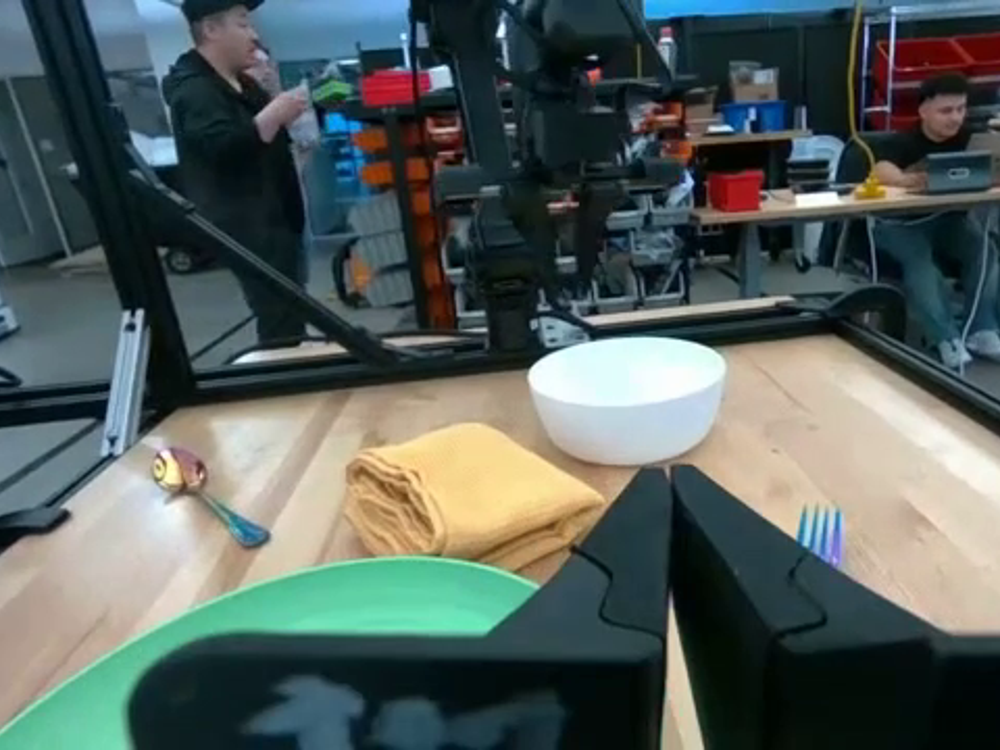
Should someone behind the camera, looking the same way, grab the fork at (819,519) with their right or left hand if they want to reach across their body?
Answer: left
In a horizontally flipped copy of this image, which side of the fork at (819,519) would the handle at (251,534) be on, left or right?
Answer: right
